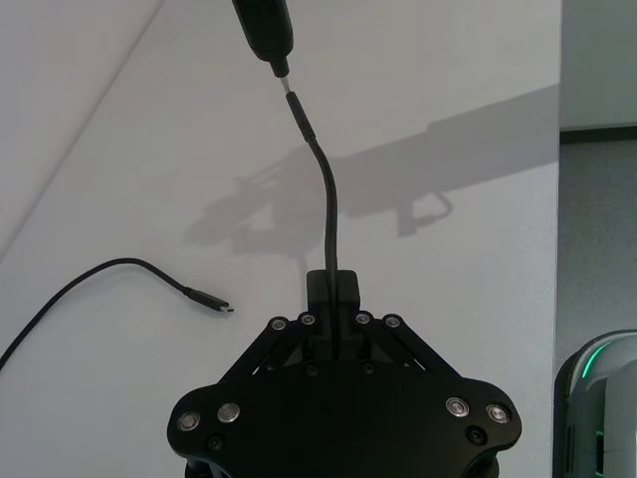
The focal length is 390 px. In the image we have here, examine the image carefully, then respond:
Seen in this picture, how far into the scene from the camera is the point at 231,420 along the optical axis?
0.316 feet

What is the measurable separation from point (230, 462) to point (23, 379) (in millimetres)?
265

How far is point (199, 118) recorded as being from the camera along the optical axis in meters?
0.406

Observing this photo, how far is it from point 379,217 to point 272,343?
17.0cm

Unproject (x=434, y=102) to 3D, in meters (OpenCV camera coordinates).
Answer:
(0.104, -0.123, 0.348)

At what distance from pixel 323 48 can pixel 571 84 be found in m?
1.173

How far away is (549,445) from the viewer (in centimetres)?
19.1

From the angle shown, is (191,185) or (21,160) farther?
(21,160)

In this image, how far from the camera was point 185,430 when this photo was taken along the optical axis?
95mm

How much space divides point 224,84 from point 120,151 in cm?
13.4

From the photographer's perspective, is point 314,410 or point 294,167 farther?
point 294,167

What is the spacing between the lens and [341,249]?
0.910 feet

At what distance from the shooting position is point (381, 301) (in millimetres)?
249

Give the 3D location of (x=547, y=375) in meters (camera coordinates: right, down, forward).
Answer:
(0.124, 0.073, 0.209)

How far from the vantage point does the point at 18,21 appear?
41.3cm

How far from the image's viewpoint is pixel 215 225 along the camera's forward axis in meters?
0.313

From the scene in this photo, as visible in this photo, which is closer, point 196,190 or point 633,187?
point 196,190

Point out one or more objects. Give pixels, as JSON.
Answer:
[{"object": "cable", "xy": [330, 205]}]
